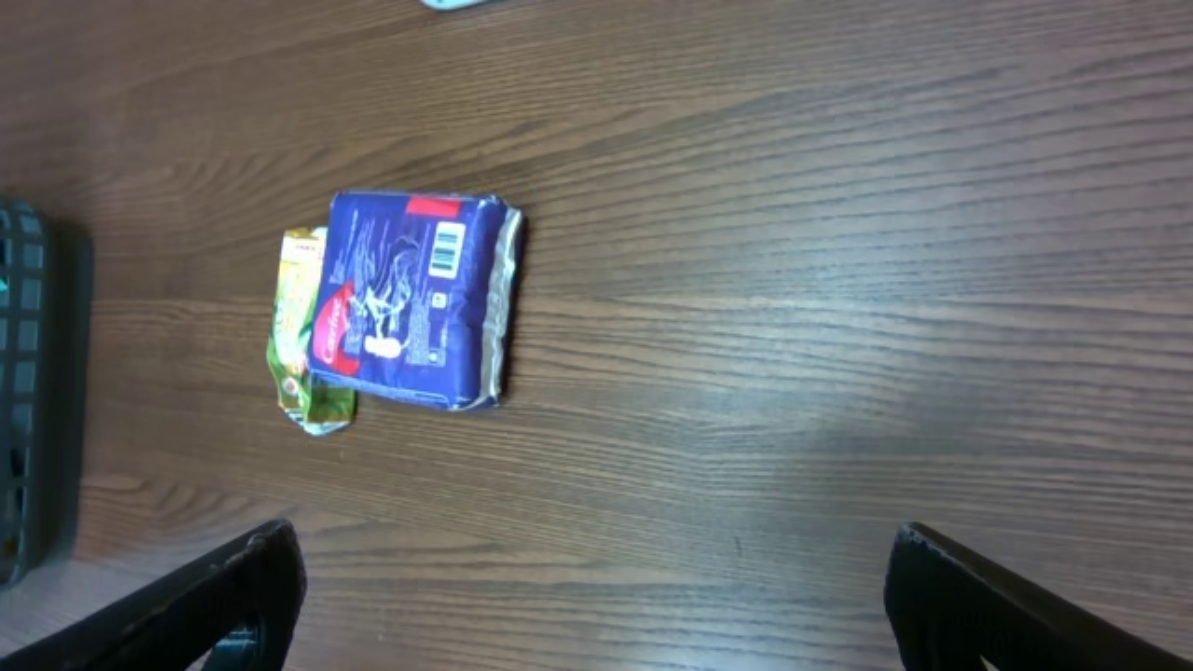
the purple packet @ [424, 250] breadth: 12.5 centimeters
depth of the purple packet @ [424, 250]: 36.5 centimeters
